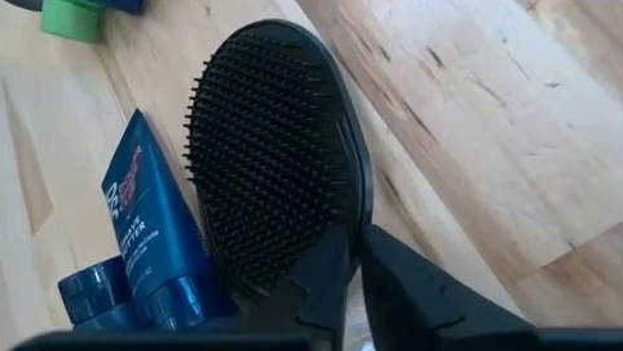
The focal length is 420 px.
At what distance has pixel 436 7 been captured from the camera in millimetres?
109

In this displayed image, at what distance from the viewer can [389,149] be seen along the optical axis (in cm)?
11.7

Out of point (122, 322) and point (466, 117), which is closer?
point (466, 117)

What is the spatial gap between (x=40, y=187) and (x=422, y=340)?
9.82 inches

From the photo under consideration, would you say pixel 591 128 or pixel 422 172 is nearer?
pixel 591 128

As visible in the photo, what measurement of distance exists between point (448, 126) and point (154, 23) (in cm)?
13.8

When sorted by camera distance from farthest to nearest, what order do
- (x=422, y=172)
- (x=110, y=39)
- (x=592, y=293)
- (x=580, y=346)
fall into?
(x=110, y=39)
(x=422, y=172)
(x=592, y=293)
(x=580, y=346)

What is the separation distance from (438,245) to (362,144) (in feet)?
0.11

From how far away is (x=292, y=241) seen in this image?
0.418 feet

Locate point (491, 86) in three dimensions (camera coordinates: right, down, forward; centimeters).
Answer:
(4.5, -2.2, 10.1)

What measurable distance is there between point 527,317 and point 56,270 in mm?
232

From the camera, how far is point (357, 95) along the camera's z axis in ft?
0.40

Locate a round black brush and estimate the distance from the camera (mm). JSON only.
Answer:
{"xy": [273, 155], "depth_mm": 132}

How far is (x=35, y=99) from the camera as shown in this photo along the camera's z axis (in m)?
0.25

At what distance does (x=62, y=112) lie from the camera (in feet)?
0.75

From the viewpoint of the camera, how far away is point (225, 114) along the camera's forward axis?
0.15 meters

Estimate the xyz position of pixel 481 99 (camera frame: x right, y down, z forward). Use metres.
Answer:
(0.043, -0.019, 0.102)

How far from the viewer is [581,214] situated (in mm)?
90
